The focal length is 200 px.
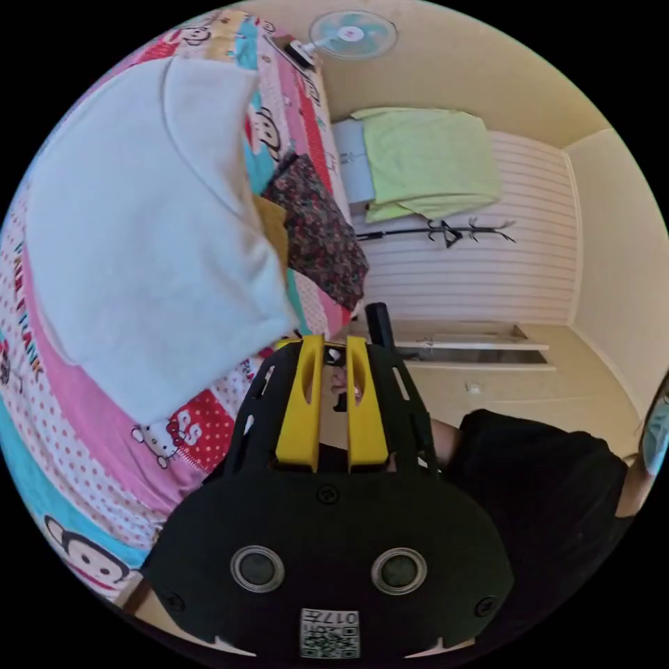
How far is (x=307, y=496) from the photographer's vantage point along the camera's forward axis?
4.5 cm

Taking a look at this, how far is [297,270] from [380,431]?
539 mm

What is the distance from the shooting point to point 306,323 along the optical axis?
572 millimetres

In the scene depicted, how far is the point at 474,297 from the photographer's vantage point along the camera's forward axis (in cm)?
180.7

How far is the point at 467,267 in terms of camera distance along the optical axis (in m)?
1.665

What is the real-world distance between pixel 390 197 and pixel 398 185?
12.4cm

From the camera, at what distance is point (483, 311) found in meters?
1.855

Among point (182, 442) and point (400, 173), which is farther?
point (400, 173)

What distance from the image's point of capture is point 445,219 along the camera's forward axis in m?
1.463

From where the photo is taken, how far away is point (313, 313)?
61.0 cm

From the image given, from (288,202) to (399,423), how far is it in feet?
1.896

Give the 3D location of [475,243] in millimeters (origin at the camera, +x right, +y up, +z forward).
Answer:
(1349, 964, 1492)

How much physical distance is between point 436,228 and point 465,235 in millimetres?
306

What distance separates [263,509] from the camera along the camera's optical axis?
1.59 inches

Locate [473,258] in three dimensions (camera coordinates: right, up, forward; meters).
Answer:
(1.366, 0.838, 1.588)

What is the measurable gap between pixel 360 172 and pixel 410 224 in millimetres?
693

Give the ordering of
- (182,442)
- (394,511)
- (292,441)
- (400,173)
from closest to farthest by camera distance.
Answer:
1. (394,511)
2. (292,441)
3. (182,442)
4. (400,173)

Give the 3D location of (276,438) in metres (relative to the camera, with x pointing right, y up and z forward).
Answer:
(-0.023, -0.036, 0.067)

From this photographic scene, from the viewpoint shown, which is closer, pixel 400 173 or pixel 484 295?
pixel 400 173

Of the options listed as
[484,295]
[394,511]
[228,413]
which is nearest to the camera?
[394,511]

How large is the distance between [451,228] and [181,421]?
7.128 feet

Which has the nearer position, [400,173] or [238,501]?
[238,501]

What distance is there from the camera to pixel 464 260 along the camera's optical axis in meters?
1.647
